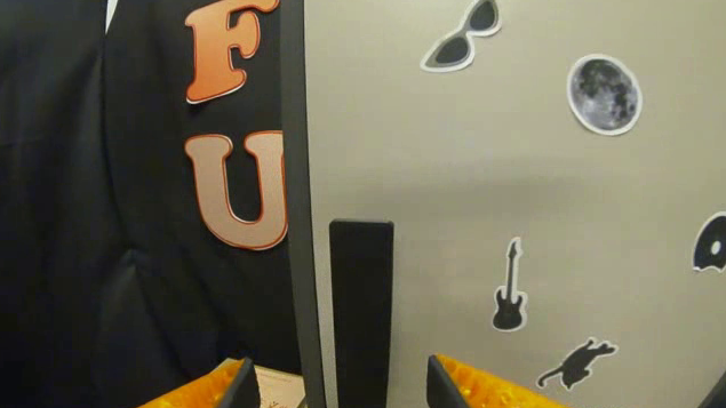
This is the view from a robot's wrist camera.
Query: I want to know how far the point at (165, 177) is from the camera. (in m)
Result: Maybe 0.825 m.
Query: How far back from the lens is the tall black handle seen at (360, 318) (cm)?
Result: Maybe 18.7 cm.
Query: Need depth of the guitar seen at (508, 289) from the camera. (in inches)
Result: Its depth is about 7.1 in.
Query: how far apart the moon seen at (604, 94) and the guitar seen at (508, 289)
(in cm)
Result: They're about 12.4 cm apart.
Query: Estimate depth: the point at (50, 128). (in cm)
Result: It's roughly 67.0 cm from the lens.
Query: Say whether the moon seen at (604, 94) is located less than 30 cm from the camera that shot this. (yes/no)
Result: Yes.
